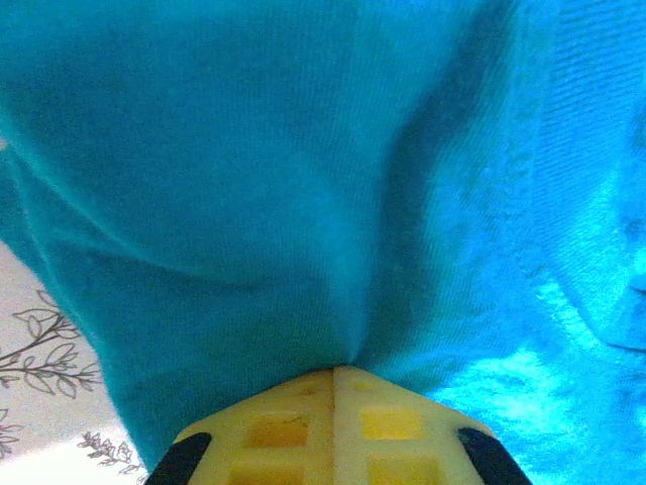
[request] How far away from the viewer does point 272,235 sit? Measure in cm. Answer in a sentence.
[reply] Point 272,235 appears at a camera distance of 7.1 centimetres.
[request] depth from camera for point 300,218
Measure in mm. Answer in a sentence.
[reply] Point 300,218 is at a depth of 71 millimetres.
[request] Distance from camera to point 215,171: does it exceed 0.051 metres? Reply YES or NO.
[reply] YES
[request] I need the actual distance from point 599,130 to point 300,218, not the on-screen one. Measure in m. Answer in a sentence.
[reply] A straight line from point 599,130 to point 300,218 would be 0.061 metres long.
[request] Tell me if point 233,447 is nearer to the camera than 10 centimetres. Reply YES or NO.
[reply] YES
